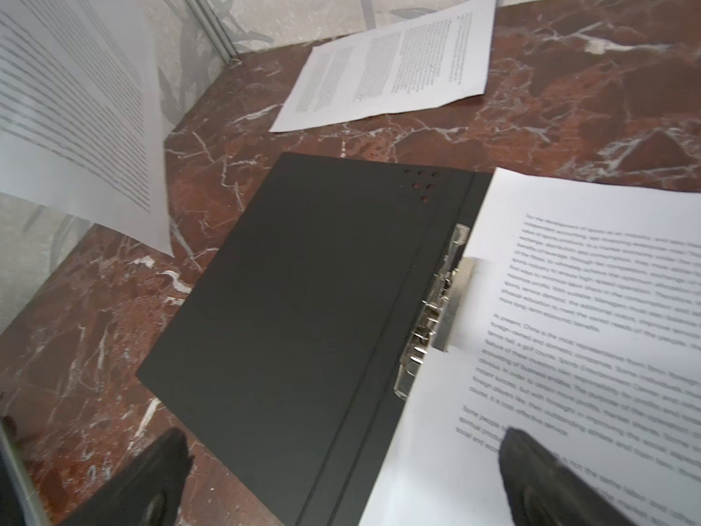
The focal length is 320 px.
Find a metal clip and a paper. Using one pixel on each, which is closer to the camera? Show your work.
Metal clip: at (434, 301), depth ≈ 24.6 cm
Paper: at (415, 65), depth ≈ 42.2 cm
Comparison: 24.6 < 42.2
Answer: metal clip
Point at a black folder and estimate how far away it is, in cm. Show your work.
Location: (272, 362)
Edges: (237, 476), (358, 160)
Span in pixels = √((358 - 237)² + (476 - 160)²) = 338 px
Actual span ≈ 30.7 cm
Distance from the camera = focal length · actual span / span in pixels = 320 · 30.7 / 338 = 29.1 cm
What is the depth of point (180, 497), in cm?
9.0
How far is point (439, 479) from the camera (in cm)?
19.1
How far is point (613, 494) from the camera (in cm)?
16.2
